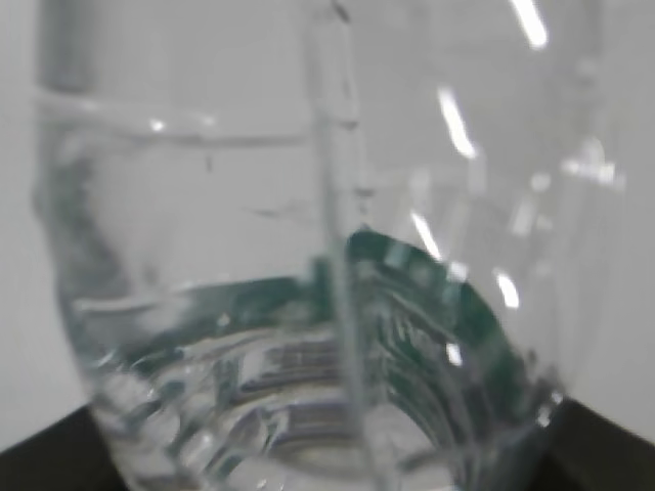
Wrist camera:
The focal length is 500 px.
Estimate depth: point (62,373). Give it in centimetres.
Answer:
31.6 centimetres.
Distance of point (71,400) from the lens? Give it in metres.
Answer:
0.321 metres.
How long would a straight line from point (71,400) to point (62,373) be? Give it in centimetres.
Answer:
1.9 centimetres.
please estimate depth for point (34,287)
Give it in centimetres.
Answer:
29.7 centimetres.
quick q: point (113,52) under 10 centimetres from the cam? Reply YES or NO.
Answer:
NO.
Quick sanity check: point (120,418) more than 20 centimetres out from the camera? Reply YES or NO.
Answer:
NO.
